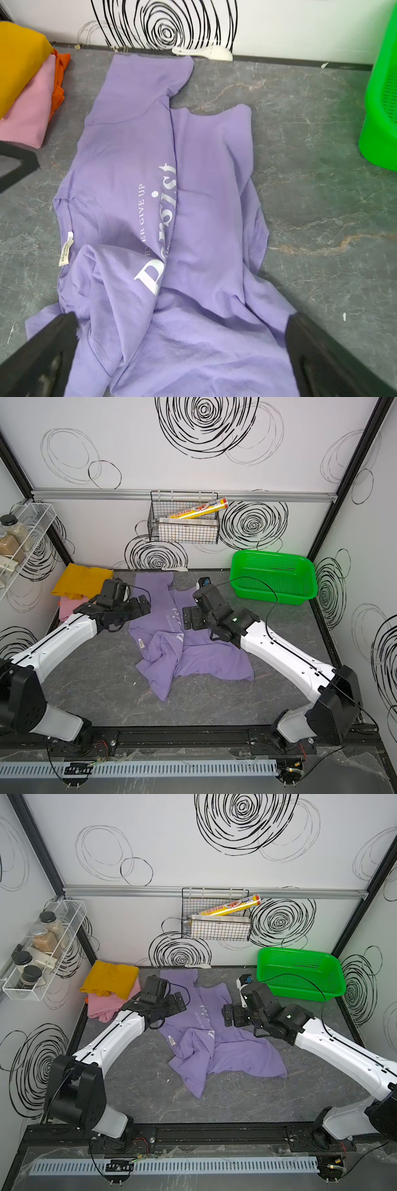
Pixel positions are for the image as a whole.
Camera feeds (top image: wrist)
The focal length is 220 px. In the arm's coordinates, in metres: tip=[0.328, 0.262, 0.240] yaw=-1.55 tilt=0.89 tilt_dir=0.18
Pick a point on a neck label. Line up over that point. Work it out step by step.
Neck label: pixel (65, 256)
Spot straight below the gripper: (213, 309)
Offset right in the picture ~ -0.227 m
Offset up in the picture ~ 0.067 m
Picture right, in the arm's axes = (cos(yaw), sin(yaw)) = (cos(-1.55), sin(-1.55)) = (0.021, -1.000)
Picture up, in the arm's axes = (-sin(yaw), cos(yaw)) = (1.000, 0.021)
Move = offset right * picture right + offset up * picture up = -0.227 * (0.021, -1.000) + 0.067 * (1.000, 0.021) = (0.062, 0.228) m
Goal = tip + move = (0.328, 0.262) + (0.062, 0.228) = (0.390, 0.490) m
Length of the move = sqrt(0.062**2 + 0.228**2) = 0.236 m
Already lined up (within 0.02 m)? 0.236 >= 0.02, so no
